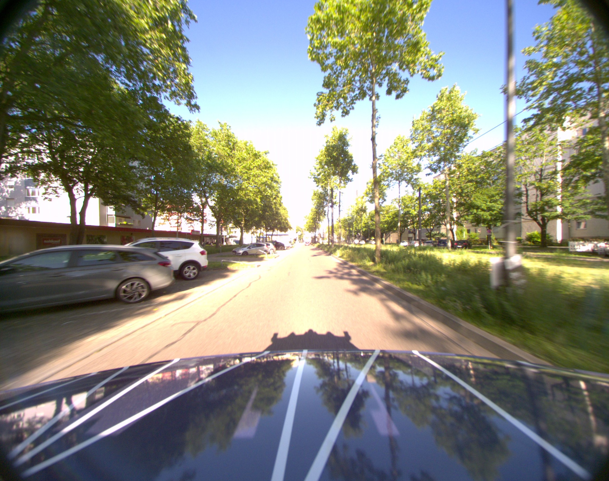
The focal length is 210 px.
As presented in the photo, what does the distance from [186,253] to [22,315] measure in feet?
14.9

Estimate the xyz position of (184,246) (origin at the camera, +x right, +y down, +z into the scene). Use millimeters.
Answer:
(-4903, 128, 8620)

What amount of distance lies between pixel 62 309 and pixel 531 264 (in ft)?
59.6

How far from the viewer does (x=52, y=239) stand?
82.4 feet

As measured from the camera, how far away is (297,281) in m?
8.69

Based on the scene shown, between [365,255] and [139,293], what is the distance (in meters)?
11.9

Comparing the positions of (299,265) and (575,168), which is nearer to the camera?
(299,265)

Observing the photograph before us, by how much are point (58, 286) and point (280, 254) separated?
2229 centimetres

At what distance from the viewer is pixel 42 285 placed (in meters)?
4.39

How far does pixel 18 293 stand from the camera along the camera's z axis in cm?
416

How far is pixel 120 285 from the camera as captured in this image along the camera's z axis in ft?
17.0

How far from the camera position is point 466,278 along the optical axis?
284 inches

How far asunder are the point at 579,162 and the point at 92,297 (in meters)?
35.4

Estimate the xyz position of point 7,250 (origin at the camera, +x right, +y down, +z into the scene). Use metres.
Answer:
(-29.57, 0.75, 21.18)

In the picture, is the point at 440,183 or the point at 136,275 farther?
the point at 440,183

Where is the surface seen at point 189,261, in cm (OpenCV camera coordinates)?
(-464, 75, 855)

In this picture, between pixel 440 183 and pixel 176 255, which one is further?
pixel 440 183

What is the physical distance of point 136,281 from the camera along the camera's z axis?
5.40m

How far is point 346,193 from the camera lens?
117 ft

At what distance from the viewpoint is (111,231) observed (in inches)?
1277

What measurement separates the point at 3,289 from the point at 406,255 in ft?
39.6

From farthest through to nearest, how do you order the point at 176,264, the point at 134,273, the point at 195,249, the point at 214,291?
the point at 195,249, the point at 176,264, the point at 214,291, the point at 134,273

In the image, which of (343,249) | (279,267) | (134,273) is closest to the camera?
(134,273)
